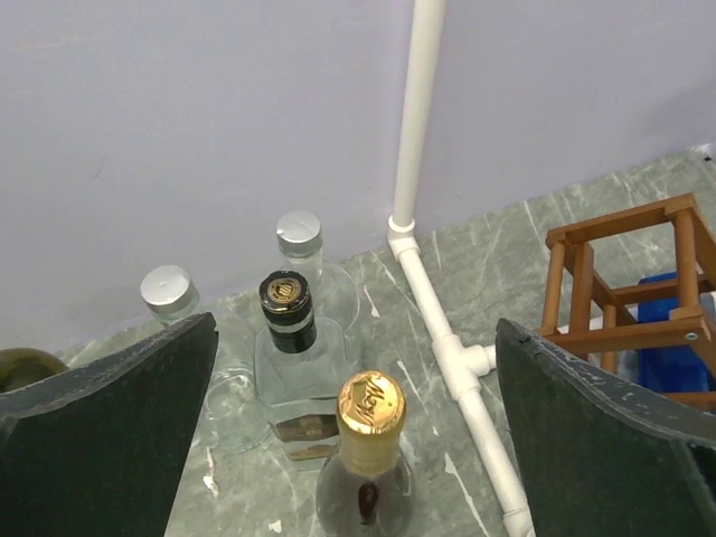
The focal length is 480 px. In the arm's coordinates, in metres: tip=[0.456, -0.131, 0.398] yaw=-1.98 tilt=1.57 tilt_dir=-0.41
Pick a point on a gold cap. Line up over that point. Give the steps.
Gold cap: pixel (370, 405)
Spot straight below the gripper: (356, 402)
Offset right in the image ≈ 0.005 m
Offset up in the image ≈ -0.002 m
Image right, in the arm's axes = (cos(yaw), sin(yaw)) = (cos(-1.98), sin(-1.98)) = (-0.398, -0.917)
Image up, in the arm's axes = (-sin(yaw), cos(yaw)) = (0.917, -0.398)
Move = offset right × image right + offset up × image up = 0.005 × (-0.398, -0.917) + (-0.002) × (0.917, -0.398) = (-0.004, -0.004) m
Goal = tip + move = (0.456, -0.131) + (-0.004, -0.004) = (0.452, -0.135) m
Length of the move = √((-0.004)² + (-0.004)²) = 0.006 m
Lined up already (within 0.02 m)? 0.006 < 0.02, so yes
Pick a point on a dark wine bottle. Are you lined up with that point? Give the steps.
Dark wine bottle: pixel (380, 506)
Spot straight below the gripper: (356, 402)
Offset right in the image ≈ 0.013 m
Offset up in the image ≈ -0.008 m
Image right, in the arm's axes = (cos(yaw), sin(yaw)) = (cos(-1.98), sin(-1.98)) = (-0.398, -0.917)
Image up, in the arm's axes = (-sin(yaw), cos(yaw)) = (0.917, -0.398)
Move = offset right × image right + offset up × image up = 0.013 × (-0.398, -0.917) + (-0.008) × (0.917, -0.398) = (-0.013, -0.009) m
Goal = tip + move = (0.456, -0.131) + (-0.013, -0.009) = (0.443, -0.140) m
Length of the move = √((-0.013)² + (-0.009)²) = 0.016 m
Lined up (within 0.02 m)? 0.016 < 0.02, so yes
